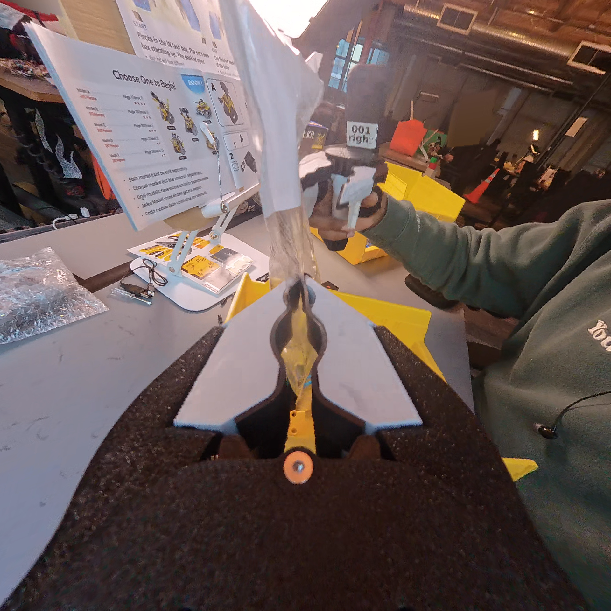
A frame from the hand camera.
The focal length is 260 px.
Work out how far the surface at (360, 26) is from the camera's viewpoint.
4440 mm
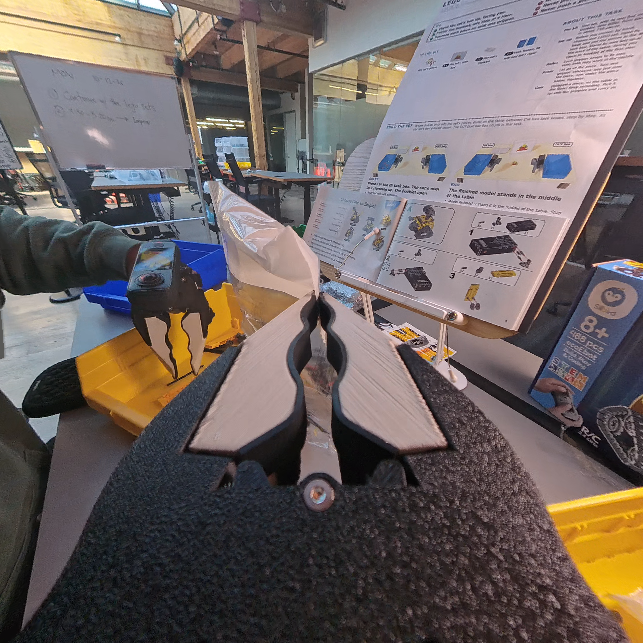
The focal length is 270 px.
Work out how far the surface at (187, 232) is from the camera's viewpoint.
4015 mm
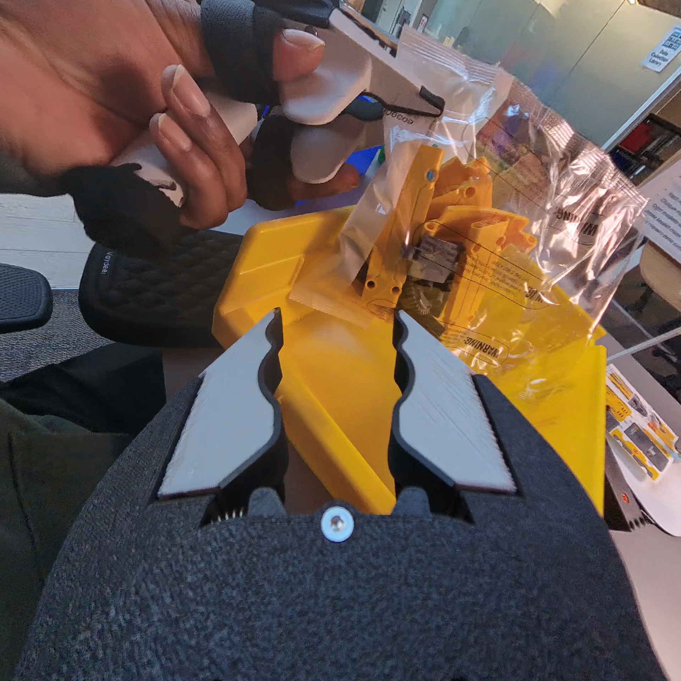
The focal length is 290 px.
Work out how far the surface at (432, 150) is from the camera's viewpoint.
140 mm
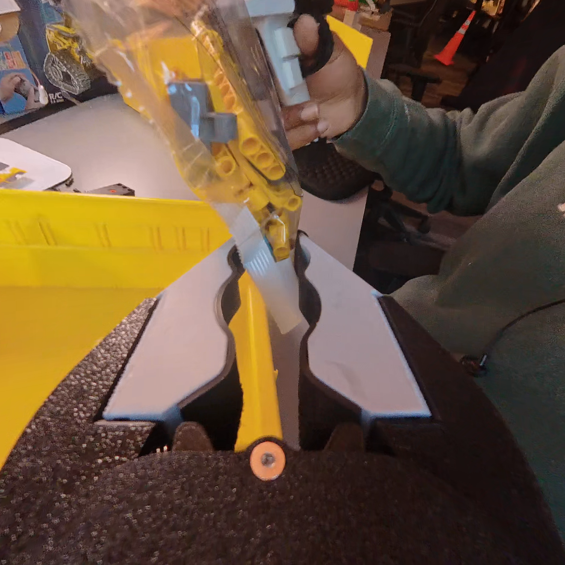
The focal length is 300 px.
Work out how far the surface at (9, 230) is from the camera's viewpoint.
259 mm
